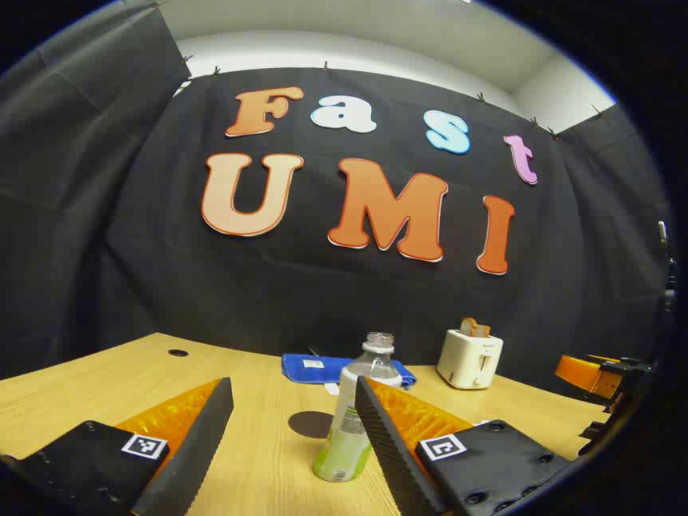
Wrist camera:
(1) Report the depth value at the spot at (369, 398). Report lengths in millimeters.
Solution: 116 mm.
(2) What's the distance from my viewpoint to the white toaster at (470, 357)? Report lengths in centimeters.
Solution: 53.7 cm.
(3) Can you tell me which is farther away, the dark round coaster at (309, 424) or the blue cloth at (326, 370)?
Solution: The blue cloth.
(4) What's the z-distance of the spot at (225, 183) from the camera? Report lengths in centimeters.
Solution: 69.4 cm.
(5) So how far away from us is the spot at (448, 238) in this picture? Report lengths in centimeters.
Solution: 76.4 cm.
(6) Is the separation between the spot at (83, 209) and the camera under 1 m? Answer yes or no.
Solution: Yes.
